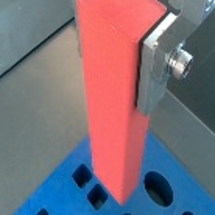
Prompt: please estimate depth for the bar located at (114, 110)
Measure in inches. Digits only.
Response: 5.9

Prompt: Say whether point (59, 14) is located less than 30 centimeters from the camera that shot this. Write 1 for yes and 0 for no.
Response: 0

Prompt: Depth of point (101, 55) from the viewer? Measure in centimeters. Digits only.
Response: 13.2

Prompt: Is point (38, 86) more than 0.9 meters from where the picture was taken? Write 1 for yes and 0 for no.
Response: 0

